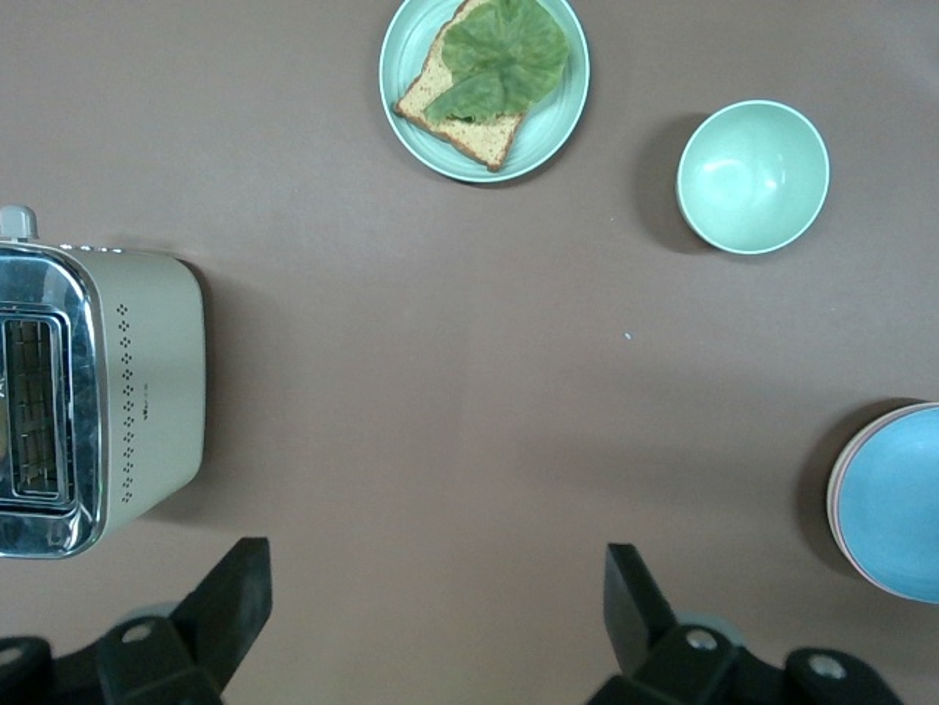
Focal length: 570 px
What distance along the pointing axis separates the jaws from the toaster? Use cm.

About 27.8 centimetres.

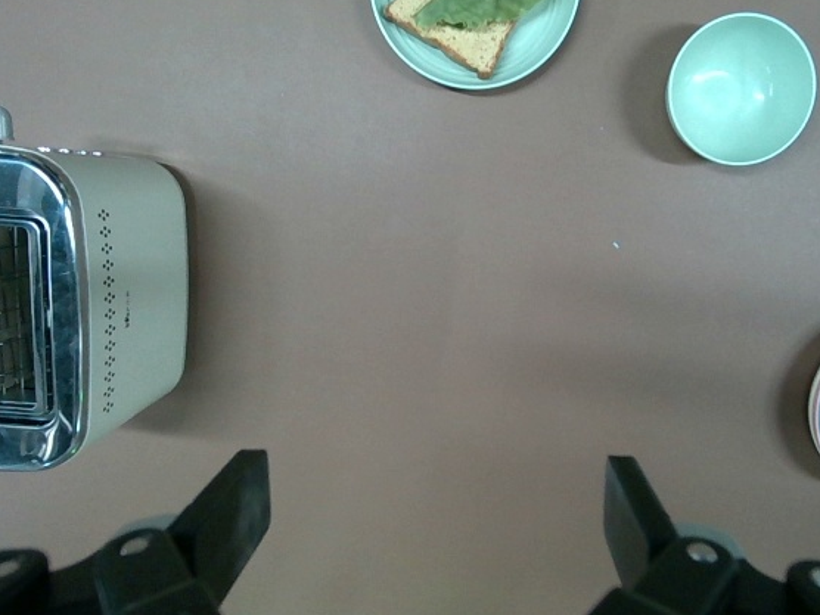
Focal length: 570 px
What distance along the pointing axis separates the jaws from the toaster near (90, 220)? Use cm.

About 27.4 centimetres.

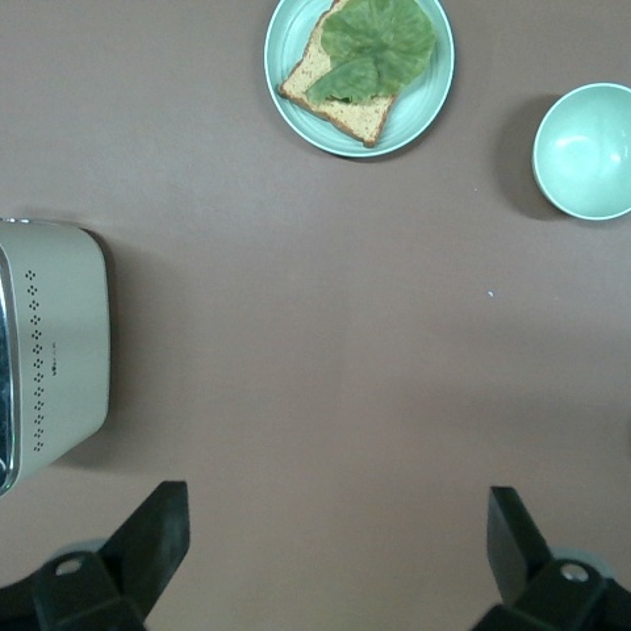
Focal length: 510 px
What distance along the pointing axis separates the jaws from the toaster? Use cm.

About 28.4 centimetres.

